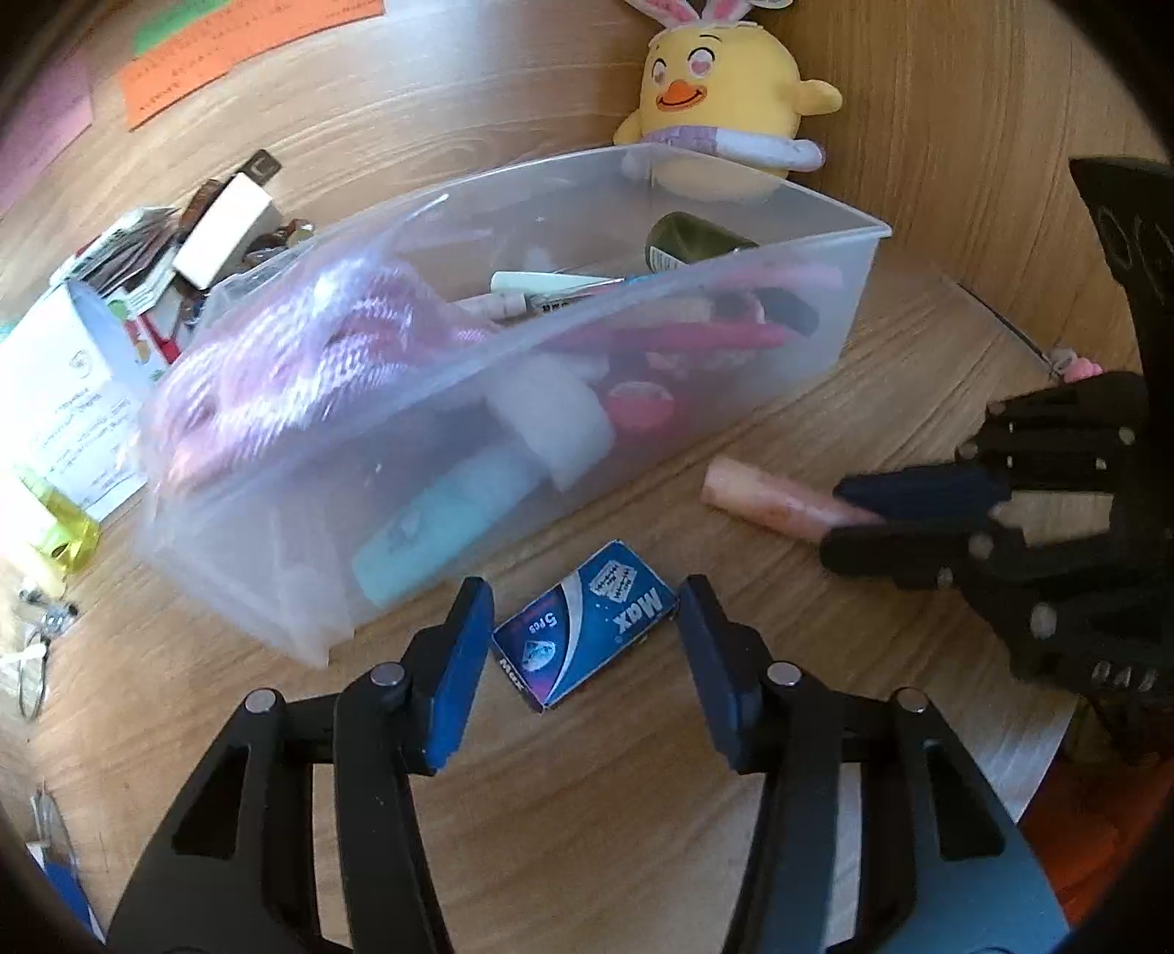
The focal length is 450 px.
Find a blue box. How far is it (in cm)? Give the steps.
Pixel: (605, 607)
Opposite edges: (554, 586), (610, 660)
Apparent span = sqrt((610 - 554)^2 + (660 - 586)^2) = 93 px
Real span: about 2.5 cm
Distance = focal length * real span / apparent span = 450 * 2.5 / 93 = 12.1 cm
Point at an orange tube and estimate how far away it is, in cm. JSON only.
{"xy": [784, 505], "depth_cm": 12.6}
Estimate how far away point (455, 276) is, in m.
0.214
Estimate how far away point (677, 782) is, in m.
0.096
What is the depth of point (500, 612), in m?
0.129
